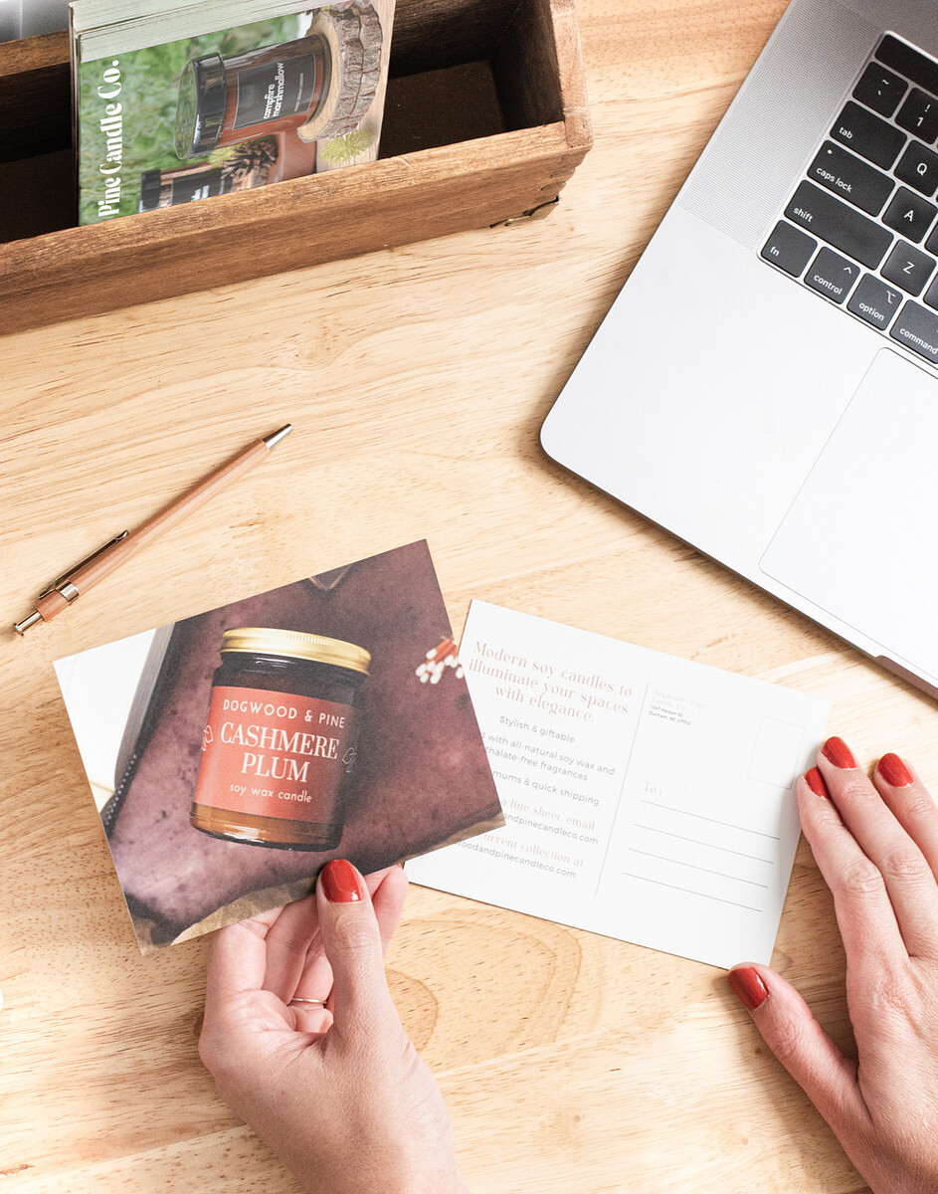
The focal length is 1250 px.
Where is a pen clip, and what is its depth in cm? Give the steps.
Location: (83, 563)
Endpoints: (40, 597), (125, 531)
Size in the image = sqrt((125 - 40)^2 + (597 - 531)^2) = 108 px
Actual size ≈ 4.1 cm
Depth = focal length * actual size / size in the image = 1250 * 4.1 / 108 = 47.5 cm
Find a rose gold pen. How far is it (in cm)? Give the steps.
Location: (142, 535)
Endpoints: (13, 628), (290, 425)
Size in the image = sqrt((290 - 13)^2 + (628 - 425)^2) = 343 px
Actual size ≈ 12.9 cm
Depth = focal length * actual size / size in the image = 1250 * 12.9 / 343 = 47.0 cm
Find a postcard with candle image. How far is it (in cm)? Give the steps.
Location: (281, 742)
Endpoints: (101, 818), (460, 668)
Size in the image = sqrt((460 - 101)^2 + (818 - 668)^2) = 389 px
Actual size ≈ 14.2 cm
Depth = focal length * actual size / size in the image = 1250 * 14.2 / 389 = 45.6 cm
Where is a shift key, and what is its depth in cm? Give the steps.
Location: (838, 225)
Endpoints: (793, 197), (884, 253)
Size in the image = sqrt((884 - 793)^2 + (253 - 197)^2) = 107 px
Actual size ≈ 4.1 cm
Depth = focal length * actual size / size in the image = 1250 * 4.1 / 107 = 47.9 cm
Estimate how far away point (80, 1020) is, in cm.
46.8
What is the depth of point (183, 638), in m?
0.458
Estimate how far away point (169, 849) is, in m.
0.451
